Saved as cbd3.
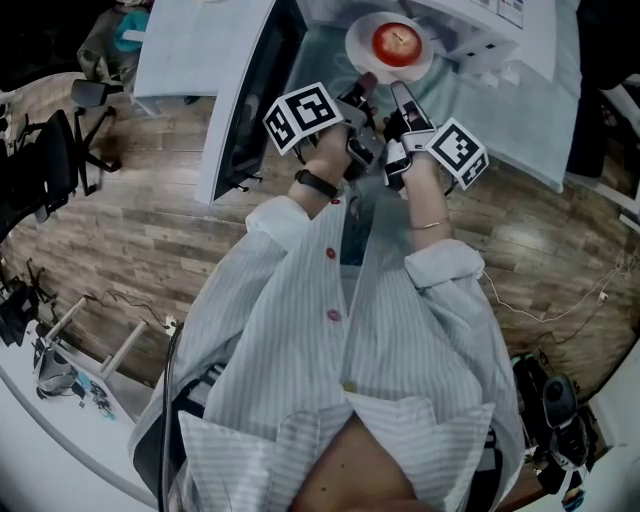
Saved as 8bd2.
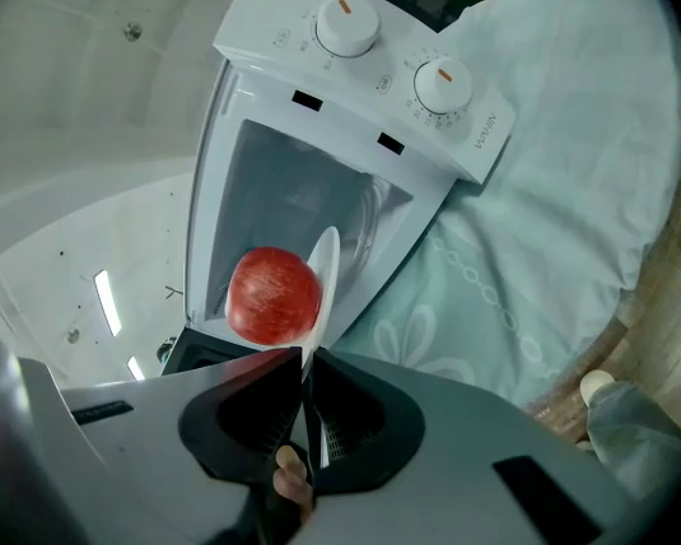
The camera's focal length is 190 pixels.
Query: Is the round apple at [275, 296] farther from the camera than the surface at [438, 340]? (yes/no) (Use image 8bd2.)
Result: no
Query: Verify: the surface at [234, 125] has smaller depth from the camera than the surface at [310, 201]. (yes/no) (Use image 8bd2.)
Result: yes
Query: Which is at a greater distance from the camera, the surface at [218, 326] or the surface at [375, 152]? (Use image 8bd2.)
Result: the surface at [218, 326]
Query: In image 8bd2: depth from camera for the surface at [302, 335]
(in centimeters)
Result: about 15.0 cm
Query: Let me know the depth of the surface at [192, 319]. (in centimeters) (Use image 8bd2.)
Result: about 24.3 cm
